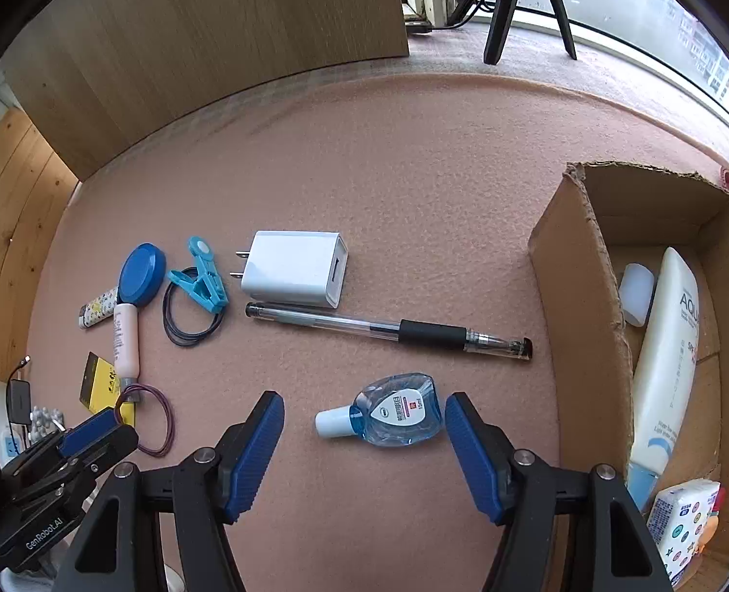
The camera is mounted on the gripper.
Query: Out of the spot at pixel (362, 301) and the spot at pixel (387, 113), which one is the farther away?
Result: That would be the spot at pixel (387, 113).
Query: How far back is the spot at pixel (362, 458) relative to the spot at pixel (226, 446), as seen by the camera? No need to be exact.
Result: 4 cm, approximately.
Query: Can you tell me which is farther away, the spot at pixel (323, 211) or the spot at pixel (268, 261)?
Result: the spot at pixel (323, 211)
Query: Tell me the distance between the camera and the spot at pixel (556, 320). No need to be exact.
Result: Depth: 11 cm.
Query: From the spot at pixel (362, 458), how far is the spot at pixel (323, 211)? No need to be exact.
Result: Straight line: 13 cm.
Query: Tell me the distance between the spot at pixel (362, 301) and the spot at pixel (556, 320). No need to be exact.
Result: ~9 cm
